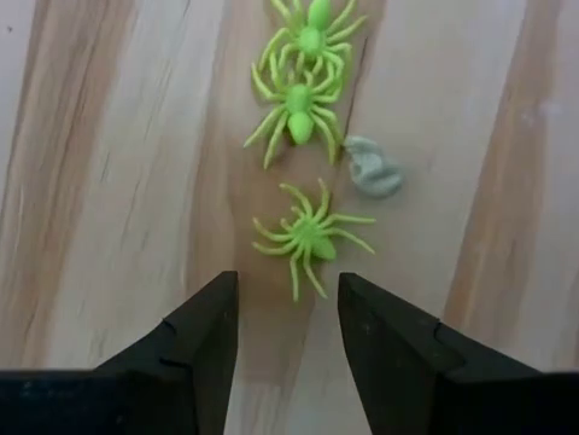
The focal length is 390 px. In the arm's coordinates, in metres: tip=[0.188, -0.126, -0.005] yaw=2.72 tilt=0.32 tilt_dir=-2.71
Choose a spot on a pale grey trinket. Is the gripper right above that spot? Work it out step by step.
Pale grey trinket: pixel (375, 169)
Where the gripper would land: (287, 286)
Error right in the image ≈ 0.026 m
Error up in the image ≈ 0.033 m
Image right, in the arm's axes = (cos(yaw), sin(yaw)) = (cos(2.72), sin(2.72)) = (-0.912, 0.409)
Image up, in the arm's axes = (-sin(yaw), cos(yaw)) = (-0.409, -0.912)
Move = error right × image right + error up × image up = 0.026 × (-0.912, 0.409) + 0.033 × (-0.409, -0.912) = (-0.037, -0.019) m
New position = tip + move = (0.188, -0.126) + (-0.037, -0.019) = (0.151, -0.145) m
Length of the move = √((-0.037)² + (-0.019)²) = 0.042 m
Lined up (within 0.02 m)? 0.042 ≥ 0.02, so no
